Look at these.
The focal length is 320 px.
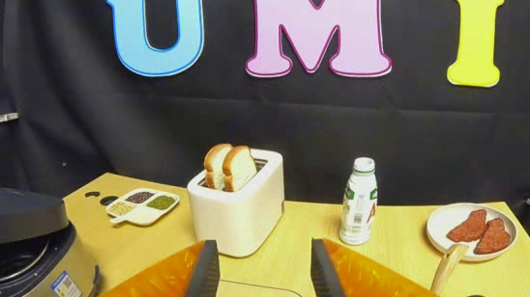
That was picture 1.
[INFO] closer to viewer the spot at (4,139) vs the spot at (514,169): spot at (514,169)
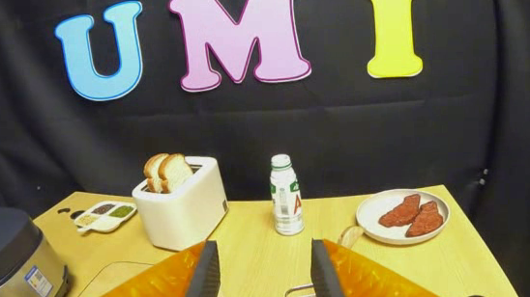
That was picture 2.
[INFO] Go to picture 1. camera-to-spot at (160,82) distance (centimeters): 83
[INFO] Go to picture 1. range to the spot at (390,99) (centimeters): 73
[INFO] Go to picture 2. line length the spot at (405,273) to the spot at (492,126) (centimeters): 66
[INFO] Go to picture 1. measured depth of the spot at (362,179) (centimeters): 54
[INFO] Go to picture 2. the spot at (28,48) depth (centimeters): 82
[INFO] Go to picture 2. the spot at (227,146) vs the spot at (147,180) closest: spot at (147,180)
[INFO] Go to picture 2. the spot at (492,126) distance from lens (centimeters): 80
